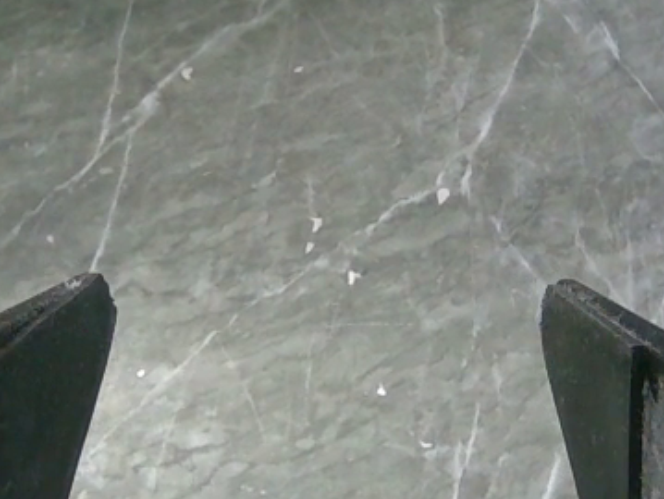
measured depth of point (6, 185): 18.5 inches
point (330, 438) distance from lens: 15.3 inches
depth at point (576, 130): 17.5 inches
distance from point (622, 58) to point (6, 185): 16.1 inches
